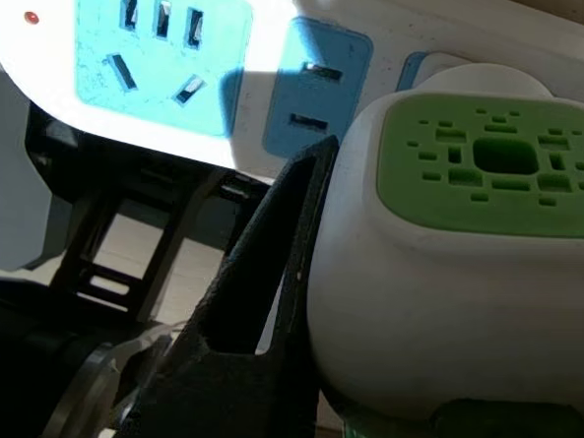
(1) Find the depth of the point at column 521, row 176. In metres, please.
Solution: 0.083 m
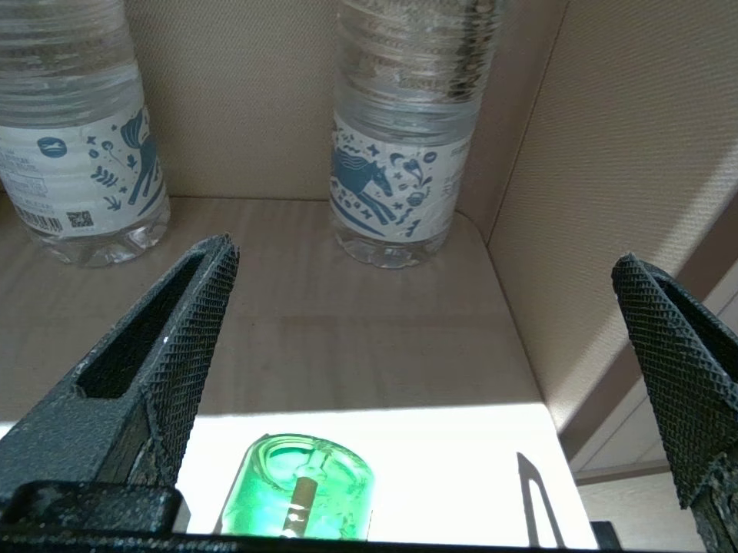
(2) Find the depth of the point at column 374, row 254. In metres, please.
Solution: 0.269 m
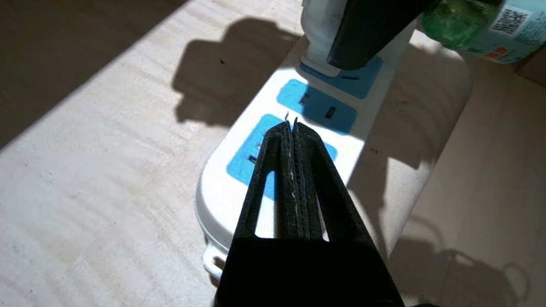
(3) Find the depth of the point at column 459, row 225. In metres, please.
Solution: 0.956 m
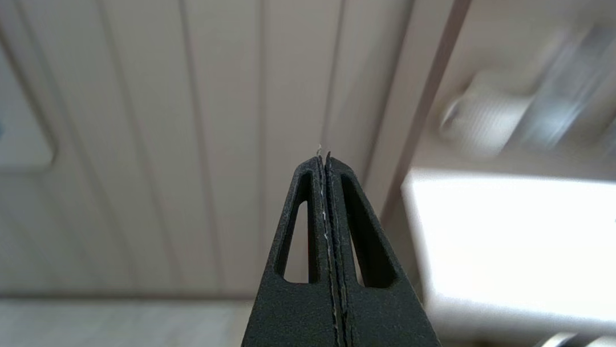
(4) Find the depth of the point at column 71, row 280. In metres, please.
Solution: 1.082 m
